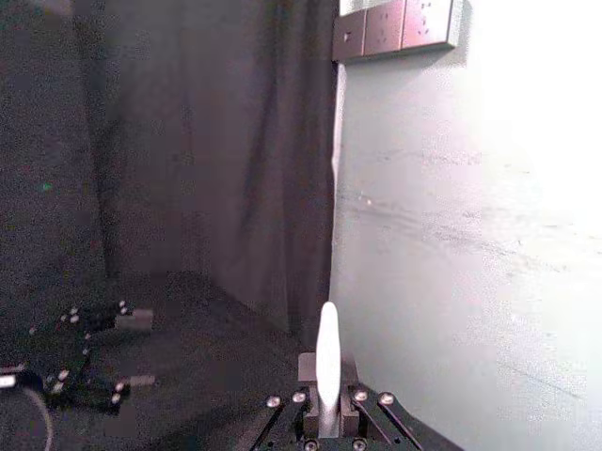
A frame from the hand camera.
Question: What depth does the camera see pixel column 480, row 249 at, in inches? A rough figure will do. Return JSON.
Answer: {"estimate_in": 25}

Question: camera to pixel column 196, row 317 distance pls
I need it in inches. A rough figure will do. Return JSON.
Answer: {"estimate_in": 25}

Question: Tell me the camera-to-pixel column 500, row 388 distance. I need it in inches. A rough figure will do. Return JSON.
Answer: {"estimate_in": 25}

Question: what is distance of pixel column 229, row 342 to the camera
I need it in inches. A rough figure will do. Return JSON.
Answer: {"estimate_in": 22}

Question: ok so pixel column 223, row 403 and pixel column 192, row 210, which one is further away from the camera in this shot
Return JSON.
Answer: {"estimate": "pixel column 192, row 210"}

